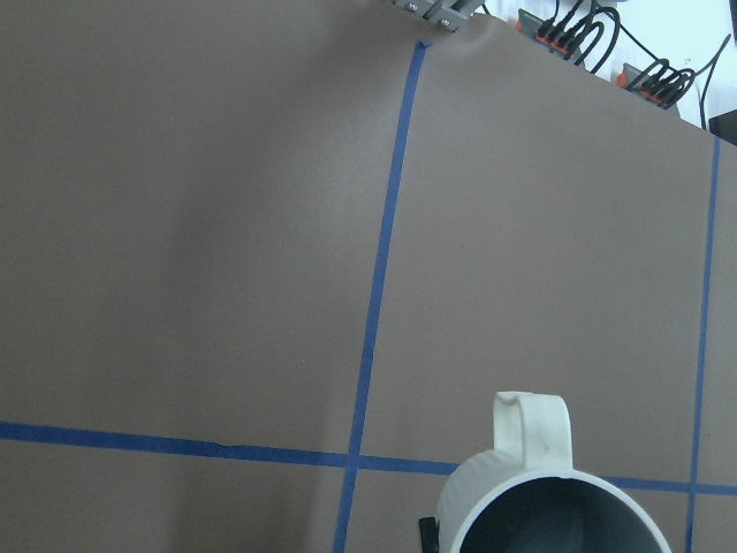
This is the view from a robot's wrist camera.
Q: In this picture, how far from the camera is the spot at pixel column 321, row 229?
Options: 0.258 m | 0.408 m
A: 0.408 m
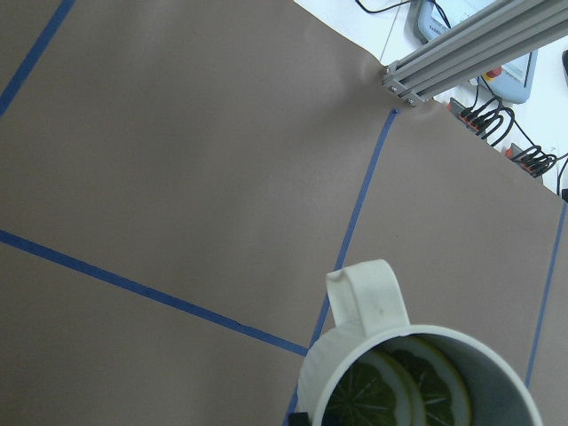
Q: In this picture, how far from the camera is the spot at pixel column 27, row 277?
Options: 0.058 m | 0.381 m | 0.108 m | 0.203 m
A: 0.381 m
